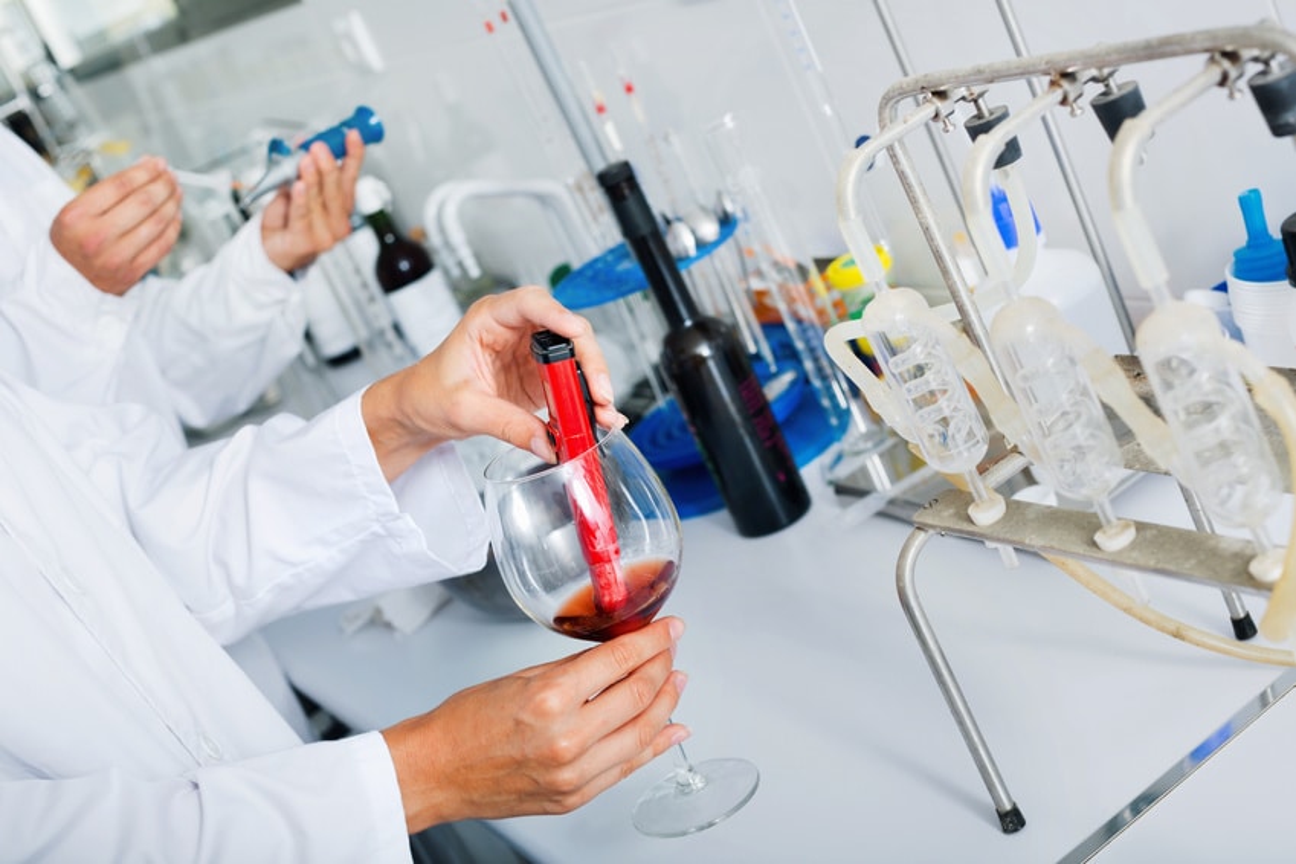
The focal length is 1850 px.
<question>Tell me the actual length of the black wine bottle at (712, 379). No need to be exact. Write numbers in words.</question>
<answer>Twenty-nine centimetres.</answer>
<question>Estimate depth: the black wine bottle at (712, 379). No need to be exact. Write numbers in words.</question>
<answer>One hundred thirty-three centimetres.</answer>
